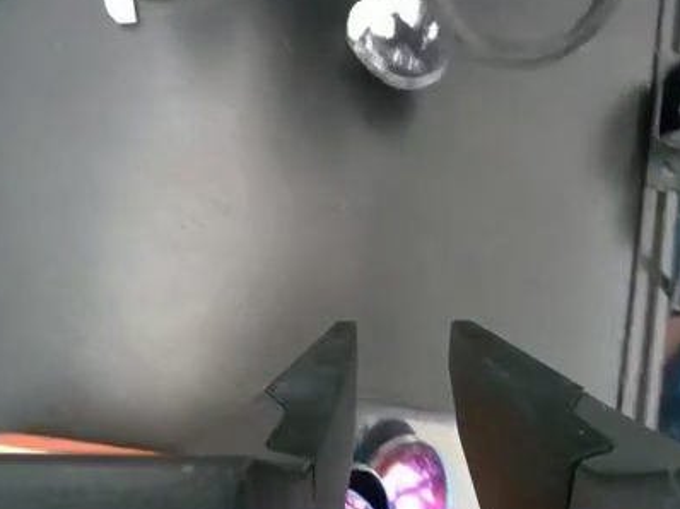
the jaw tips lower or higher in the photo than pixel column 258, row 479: Higher.
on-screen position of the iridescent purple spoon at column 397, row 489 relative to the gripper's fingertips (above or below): Below.
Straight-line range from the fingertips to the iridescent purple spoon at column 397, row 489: 15.2cm.
